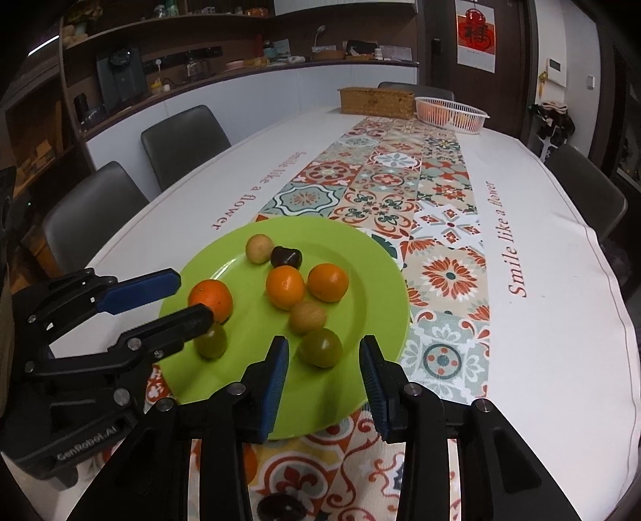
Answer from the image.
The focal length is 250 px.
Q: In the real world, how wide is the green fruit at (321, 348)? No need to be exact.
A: 3 cm
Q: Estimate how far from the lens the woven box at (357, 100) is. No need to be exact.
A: 69 cm
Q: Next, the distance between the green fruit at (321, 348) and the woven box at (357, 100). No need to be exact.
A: 85 cm
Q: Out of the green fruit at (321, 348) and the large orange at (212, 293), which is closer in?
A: the green fruit
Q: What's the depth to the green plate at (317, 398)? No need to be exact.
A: 14 cm
